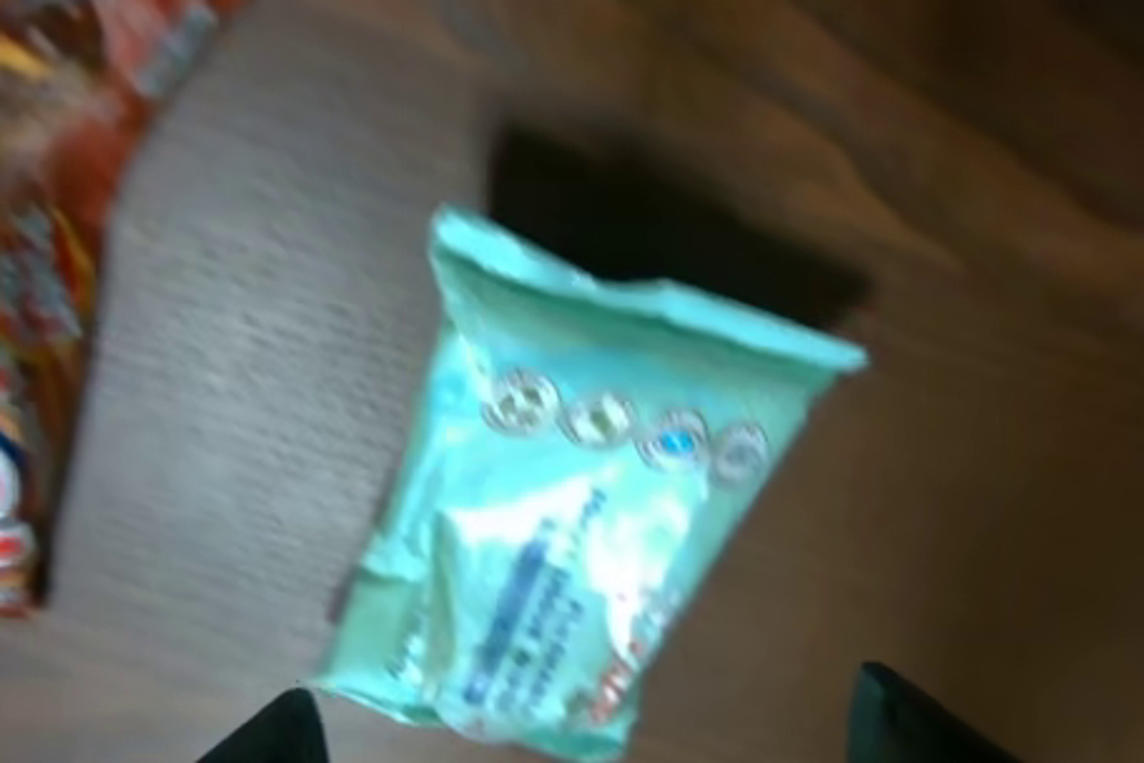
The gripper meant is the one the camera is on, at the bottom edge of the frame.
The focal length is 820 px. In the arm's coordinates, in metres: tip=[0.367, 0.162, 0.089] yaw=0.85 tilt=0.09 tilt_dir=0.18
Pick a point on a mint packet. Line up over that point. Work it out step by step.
Mint packet: pixel (578, 513)
Going straight down, the gripper lands at: (546, 463)
Error right in the picture ≈ 0.006 m
Error up in the picture ≈ -0.010 m
Picture right, in the arm's axes = (cos(yaw), sin(yaw)) = (cos(0.85), sin(0.85)) = (0.660, 0.751)
Picture up, in the arm's axes = (-sin(yaw), cos(yaw)) = (-0.751, 0.660)
Move = error right × picture right + error up × picture up = 0.006 × (0.660, 0.751) + (-0.010) × (-0.751, 0.660) = (0.011, -0.002) m
Goal = tip + move = (0.367, 0.162) + (0.011, -0.002) = (0.378, 0.160) m
Distance to move = √(0.011² + (-0.002)²) = 0.011 m
Lined up before moving (within 0.02 m)? 0.011 < 0.02, so yes
